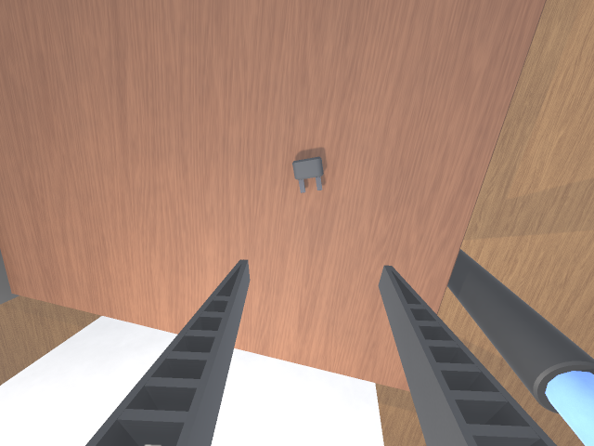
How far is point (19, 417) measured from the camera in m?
0.461

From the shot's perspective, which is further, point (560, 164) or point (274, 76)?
point (560, 164)

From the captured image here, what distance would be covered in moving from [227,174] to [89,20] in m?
0.258

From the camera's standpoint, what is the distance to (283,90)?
30.0 cm

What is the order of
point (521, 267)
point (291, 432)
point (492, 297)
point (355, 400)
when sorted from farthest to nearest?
point (521, 267) → point (355, 400) → point (291, 432) → point (492, 297)

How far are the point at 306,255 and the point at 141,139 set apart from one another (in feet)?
0.937

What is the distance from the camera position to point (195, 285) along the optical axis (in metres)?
0.404

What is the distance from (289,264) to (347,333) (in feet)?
0.462

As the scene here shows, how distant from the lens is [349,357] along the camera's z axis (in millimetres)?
390

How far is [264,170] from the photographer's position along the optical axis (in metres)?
0.331

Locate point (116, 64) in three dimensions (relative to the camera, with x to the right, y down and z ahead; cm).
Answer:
(-23.9, -20.9, 32.6)

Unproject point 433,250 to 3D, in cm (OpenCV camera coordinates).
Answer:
(17.8, 3.6, 32.1)

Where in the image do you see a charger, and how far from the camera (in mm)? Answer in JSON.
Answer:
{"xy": [308, 171], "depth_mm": 306}

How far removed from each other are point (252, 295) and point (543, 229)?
3.460 feet

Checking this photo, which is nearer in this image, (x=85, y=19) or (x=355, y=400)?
(x=85, y=19)

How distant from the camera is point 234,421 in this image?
19.68 inches

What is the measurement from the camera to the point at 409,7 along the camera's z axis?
0.257 metres

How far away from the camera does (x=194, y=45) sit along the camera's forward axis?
30.3 centimetres
